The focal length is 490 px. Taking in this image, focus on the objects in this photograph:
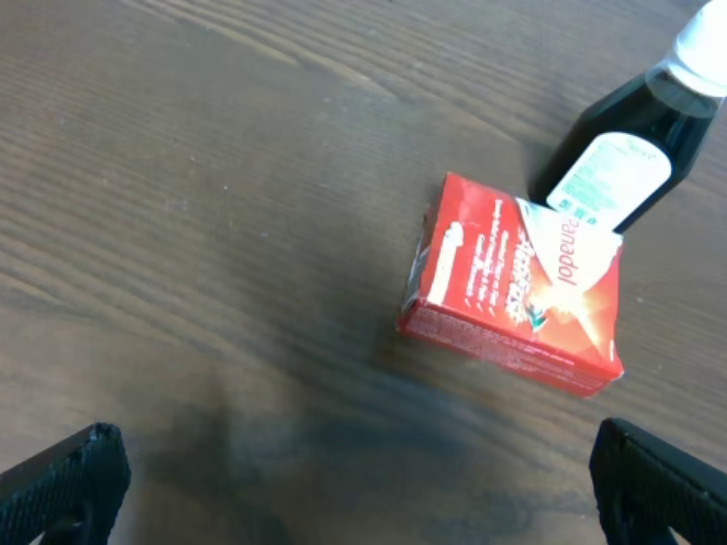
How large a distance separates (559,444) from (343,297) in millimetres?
108

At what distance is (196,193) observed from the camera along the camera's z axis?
22.8 centimetres

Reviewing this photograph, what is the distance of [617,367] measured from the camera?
193 mm

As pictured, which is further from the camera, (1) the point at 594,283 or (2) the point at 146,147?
(2) the point at 146,147

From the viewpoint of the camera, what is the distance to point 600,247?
21.7cm

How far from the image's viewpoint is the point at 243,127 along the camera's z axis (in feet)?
0.834

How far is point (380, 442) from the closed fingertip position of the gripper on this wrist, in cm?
10.0

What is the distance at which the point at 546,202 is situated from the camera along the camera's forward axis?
0.260 meters

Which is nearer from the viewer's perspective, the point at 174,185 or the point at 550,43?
the point at 174,185

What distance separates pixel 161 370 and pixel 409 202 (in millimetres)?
141

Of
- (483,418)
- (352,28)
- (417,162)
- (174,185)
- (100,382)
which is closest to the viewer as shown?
(100,382)

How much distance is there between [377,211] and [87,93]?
0.525ft

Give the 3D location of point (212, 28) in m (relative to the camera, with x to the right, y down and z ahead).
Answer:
(-0.090, -0.146, 0.289)

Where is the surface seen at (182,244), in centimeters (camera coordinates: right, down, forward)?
(-8.0, -1.2, 21.3)

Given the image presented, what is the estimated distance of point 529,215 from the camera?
21.8 centimetres

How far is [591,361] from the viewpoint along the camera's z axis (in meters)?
0.191

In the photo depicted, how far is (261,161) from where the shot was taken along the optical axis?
0.245 meters

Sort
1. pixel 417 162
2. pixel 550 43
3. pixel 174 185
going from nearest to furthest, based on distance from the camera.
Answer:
pixel 174 185, pixel 417 162, pixel 550 43

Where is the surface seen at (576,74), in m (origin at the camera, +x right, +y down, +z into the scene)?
(0.146, -0.136, 0.342)

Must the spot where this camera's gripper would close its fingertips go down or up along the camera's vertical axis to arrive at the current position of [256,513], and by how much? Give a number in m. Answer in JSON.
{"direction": "down", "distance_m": 0.050}

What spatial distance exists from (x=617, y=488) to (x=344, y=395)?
0.132 metres

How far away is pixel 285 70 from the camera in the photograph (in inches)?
11.15

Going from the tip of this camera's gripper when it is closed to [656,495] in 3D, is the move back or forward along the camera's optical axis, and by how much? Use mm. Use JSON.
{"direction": "back", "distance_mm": 31}

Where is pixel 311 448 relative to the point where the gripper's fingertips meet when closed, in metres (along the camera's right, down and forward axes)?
(-0.015, 0.032, 0.087)

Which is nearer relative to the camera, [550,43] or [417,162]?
[417,162]

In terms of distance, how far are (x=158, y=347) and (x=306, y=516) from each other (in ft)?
0.277

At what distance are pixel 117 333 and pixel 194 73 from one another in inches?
6.11
